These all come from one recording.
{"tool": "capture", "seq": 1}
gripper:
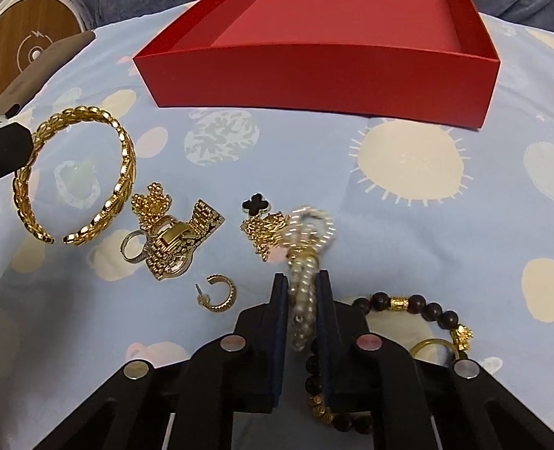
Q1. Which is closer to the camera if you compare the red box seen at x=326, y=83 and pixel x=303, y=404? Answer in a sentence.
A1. For the red box seen at x=326, y=83 versus pixel x=303, y=404, closer to the camera is pixel x=303, y=404.

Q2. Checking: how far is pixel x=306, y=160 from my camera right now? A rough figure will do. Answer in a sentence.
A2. Pixel x=306, y=160 sits 7 inches from the camera.

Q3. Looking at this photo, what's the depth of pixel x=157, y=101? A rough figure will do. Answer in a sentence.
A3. Measured from the camera, pixel x=157, y=101 is 9 inches away.

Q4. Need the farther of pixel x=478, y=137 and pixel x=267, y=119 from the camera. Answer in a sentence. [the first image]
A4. Comparing pixel x=267, y=119 and pixel x=478, y=137, the more distant object is pixel x=267, y=119.

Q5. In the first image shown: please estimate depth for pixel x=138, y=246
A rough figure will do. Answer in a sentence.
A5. Pixel x=138, y=246 appears at a camera distance of 7 inches.

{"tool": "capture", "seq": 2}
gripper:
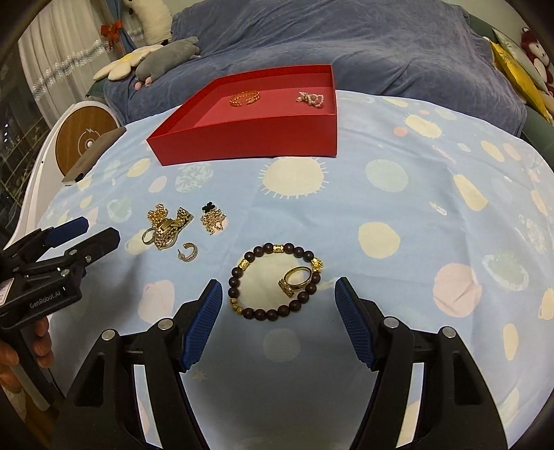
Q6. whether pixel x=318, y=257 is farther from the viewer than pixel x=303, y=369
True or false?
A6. true

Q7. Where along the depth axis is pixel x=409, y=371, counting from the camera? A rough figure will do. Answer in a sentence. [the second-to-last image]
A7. The camera is separated from pixel x=409, y=371 by 3 inches.

